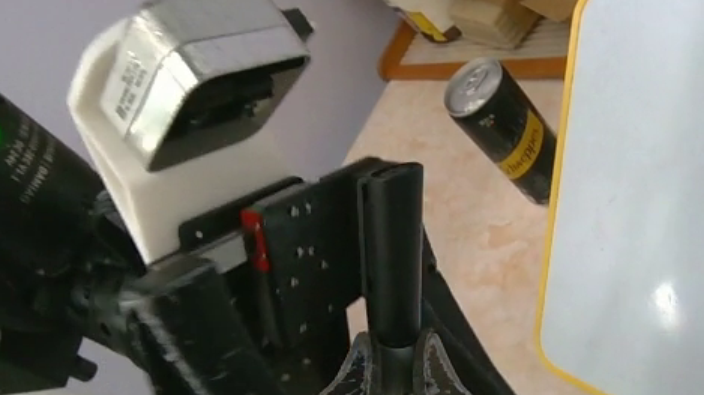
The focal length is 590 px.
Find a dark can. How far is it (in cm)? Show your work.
Position in the image: (487, 102)
Opposite edges: (485, 152), (535, 109)
Size in pixels = sqrt((535 - 485)^2 + (152 - 109)^2) = 66 px
True size ≈ 5.2 cm
Distance from the camera = focal length * true size / size in pixels = 590 * 5.2 / 66 = 46.5 cm
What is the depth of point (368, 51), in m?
0.831
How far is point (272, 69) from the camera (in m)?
0.152
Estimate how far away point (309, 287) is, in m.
0.196
